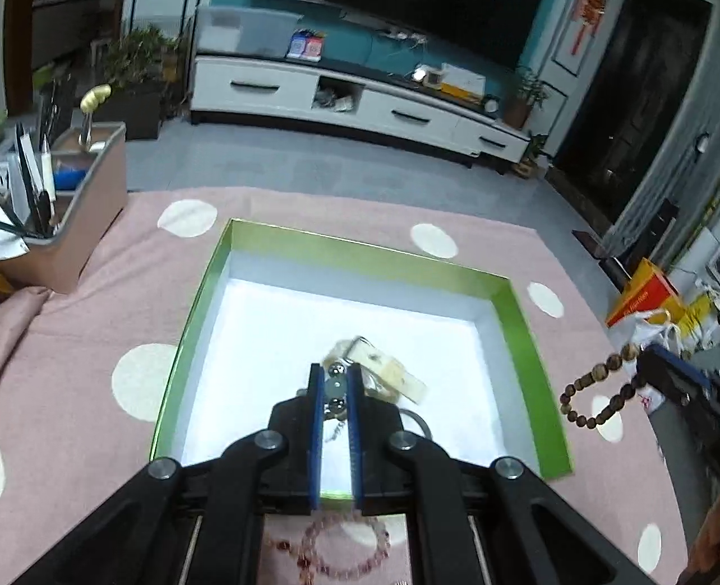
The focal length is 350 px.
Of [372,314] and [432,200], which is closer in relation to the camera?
[372,314]

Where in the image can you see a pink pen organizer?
[70, 209]

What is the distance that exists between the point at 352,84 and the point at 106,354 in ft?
5.89

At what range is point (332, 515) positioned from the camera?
20.4cm

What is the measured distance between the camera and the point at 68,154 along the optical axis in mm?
240

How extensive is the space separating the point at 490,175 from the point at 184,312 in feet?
7.50

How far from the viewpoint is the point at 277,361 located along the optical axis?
0.905 ft

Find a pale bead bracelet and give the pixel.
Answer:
(336,389)

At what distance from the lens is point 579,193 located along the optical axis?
2305 mm

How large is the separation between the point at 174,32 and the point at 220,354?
75.53 inches

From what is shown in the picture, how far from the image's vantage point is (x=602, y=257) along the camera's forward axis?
1.88 m

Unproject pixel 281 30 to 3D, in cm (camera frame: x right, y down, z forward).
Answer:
(-33.8, -121.0, 122.2)

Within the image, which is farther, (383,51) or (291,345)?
(383,51)

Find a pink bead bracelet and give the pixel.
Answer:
[349,546]

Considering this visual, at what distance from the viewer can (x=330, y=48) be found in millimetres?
1585

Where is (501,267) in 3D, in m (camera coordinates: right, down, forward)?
(0.214, -0.037, 0.490)

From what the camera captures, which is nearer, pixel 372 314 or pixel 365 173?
pixel 372 314

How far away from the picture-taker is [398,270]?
0.32 metres

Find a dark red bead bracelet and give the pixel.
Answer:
(289, 574)

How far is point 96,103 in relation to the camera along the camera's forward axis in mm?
181

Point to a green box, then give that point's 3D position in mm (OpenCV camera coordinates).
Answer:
[515, 330], at (150, 37, 308)

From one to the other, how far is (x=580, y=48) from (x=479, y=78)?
0.99m
